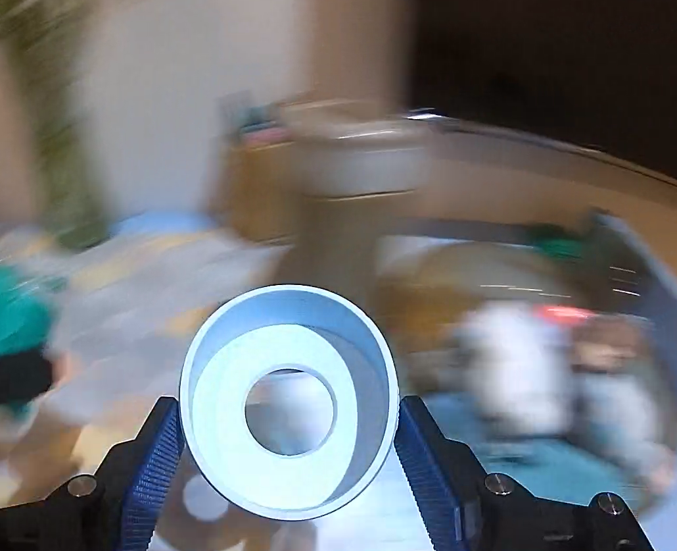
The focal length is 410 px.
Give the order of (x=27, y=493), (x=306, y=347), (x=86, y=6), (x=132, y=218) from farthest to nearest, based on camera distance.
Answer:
(x=132, y=218), (x=86, y=6), (x=27, y=493), (x=306, y=347)

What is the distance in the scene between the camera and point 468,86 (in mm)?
344

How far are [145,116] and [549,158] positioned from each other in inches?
20.90

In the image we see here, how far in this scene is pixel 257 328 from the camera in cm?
12.8

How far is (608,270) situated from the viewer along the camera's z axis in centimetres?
35.9

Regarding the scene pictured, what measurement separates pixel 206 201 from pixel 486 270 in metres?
0.350

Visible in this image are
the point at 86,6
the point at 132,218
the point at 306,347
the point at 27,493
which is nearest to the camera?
the point at 306,347

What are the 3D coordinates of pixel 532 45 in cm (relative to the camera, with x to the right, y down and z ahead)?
(19.6, -22.4, 31.8)

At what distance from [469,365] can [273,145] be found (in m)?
0.279

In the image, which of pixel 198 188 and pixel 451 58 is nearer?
pixel 451 58

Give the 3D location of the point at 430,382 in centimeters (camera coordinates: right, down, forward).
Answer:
(5.4, 6.1, 22.4)

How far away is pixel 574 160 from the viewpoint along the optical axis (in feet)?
1.647

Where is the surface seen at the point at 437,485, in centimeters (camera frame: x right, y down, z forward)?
(2.3, 4.6, 7.9)

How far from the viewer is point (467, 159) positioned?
497 mm

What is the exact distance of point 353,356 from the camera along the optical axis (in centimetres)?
12.5

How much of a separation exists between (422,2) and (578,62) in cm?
17.7

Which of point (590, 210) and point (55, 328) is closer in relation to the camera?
point (55, 328)

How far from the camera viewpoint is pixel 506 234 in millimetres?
534

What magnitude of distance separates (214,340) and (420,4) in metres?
0.334

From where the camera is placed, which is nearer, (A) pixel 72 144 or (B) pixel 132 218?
(A) pixel 72 144

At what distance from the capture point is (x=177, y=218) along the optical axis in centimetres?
48.9

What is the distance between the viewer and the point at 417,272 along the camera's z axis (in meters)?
0.319

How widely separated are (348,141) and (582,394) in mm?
211
